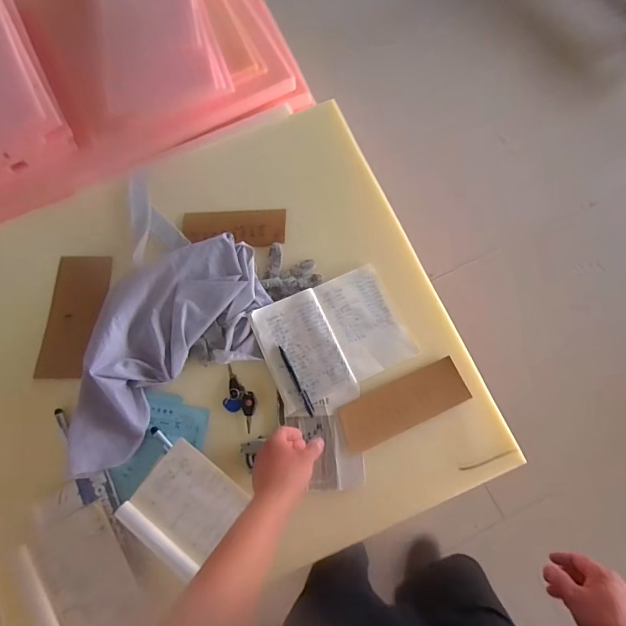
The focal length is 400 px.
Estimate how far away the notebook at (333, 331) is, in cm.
74.1
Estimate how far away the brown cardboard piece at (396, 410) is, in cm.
72.3
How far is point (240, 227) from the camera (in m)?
0.805
